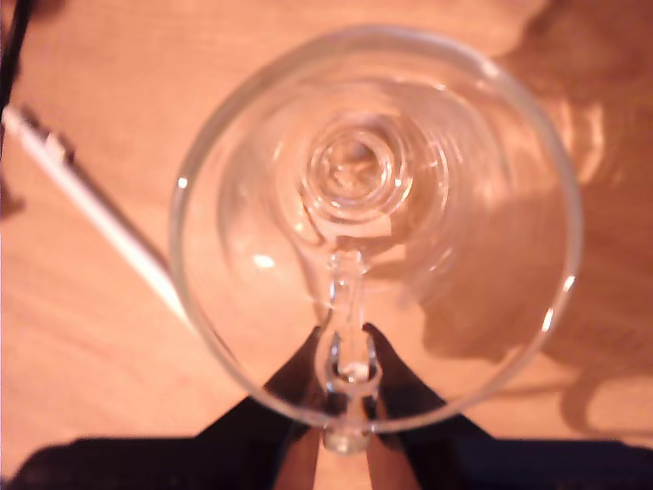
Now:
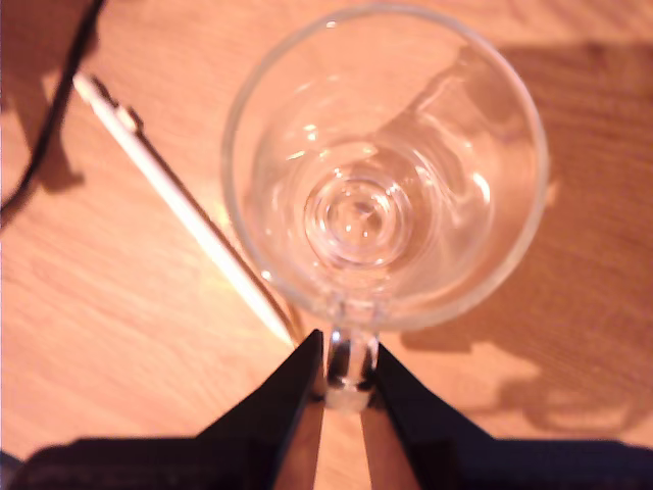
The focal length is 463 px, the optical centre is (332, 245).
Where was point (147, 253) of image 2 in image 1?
[93, 278]
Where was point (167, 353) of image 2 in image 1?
[123, 375]
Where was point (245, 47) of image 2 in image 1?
[165, 63]
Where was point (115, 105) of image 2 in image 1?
[46, 134]
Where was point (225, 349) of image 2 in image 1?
[178, 370]
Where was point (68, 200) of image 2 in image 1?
[14, 230]
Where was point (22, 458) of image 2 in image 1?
[6, 475]
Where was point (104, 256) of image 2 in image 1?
[53, 283]
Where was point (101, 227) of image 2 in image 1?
[47, 254]
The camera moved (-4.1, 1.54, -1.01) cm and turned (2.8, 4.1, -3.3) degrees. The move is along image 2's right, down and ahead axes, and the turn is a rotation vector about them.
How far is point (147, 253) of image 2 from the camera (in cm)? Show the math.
Same point in image 1: (93, 278)
Lens distortion: small
With the camera's turn undone = (93, 278) rotated by (-2.8, -4.1, 3.3) degrees = (46, 287)
Disparity in x = 46 − 147 = -101 px
Pixels from centre = 46 − 332 = -286 px
Depth = (focal length × move right − pixels from centre × move ahead) ÷ disparity = (463 × (-4.1) − (-286) × (-1.01)) ÷ (-101) = (-1898.3 − 288.86) ÷ (-101) = -2187.16 ÷ (-101) = 21.7 cm
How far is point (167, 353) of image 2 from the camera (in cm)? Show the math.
Same point in image 1: (123, 375)
Lens distortion: small
With the camera's turn undone = (123, 375) rotated by (-2.8, -4.1, 3.3) degrees = (70, 391)
Disparity in x = 70 − 167 = -97 px
Pixels from centre = 70 − 332 = -262 px
Depth = (focal length × move right − pixels from centre × move ahead) ÷ disparity = (463 × (-4.1) − (-262) × (-1.01)) ÷ (-97) = (-1898.3 − 264.62) ÷ (-97) = -2162.92 ÷ (-97) = 22.3 cm
